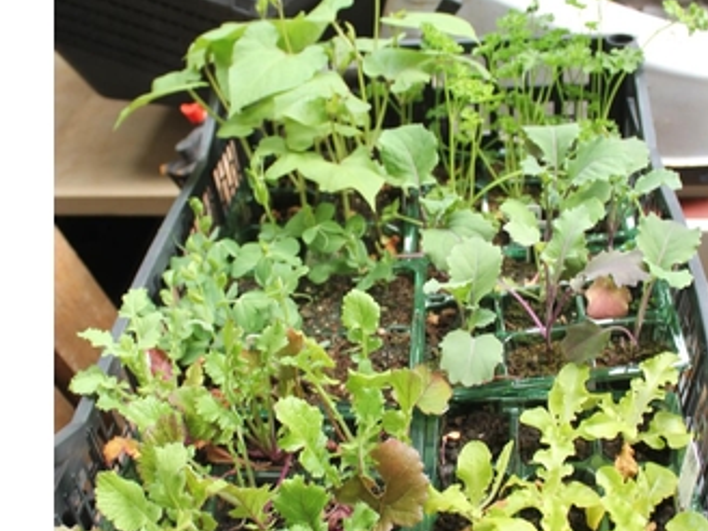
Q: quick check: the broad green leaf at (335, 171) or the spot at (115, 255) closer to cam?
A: The broad green leaf at (335, 171) sits closer.
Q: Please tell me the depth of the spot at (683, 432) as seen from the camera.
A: Estimated at 76.9 centimetres.
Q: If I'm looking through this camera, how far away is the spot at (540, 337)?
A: The camera is 86.3 centimetres from the spot at (540, 337).
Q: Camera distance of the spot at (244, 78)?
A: Depth: 85.3 centimetres.
